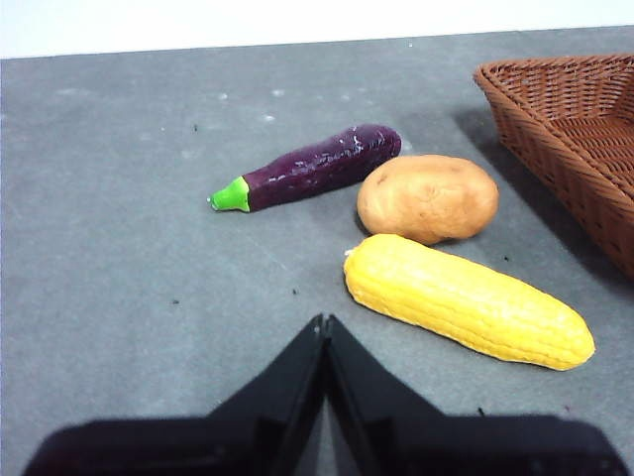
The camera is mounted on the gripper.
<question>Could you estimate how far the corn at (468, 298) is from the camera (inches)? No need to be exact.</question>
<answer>about 9 inches</answer>
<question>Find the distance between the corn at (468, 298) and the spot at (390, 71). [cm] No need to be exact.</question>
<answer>about 45 centimeters</answer>
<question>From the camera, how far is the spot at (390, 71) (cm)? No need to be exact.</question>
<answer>about 60 centimeters</answer>
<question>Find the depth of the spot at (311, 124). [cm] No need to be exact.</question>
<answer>about 48 centimeters</answer>
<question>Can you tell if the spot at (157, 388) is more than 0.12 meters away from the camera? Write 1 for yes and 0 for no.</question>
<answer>1</answer>
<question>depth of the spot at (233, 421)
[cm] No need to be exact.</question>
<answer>about 6 centimeters</answer>
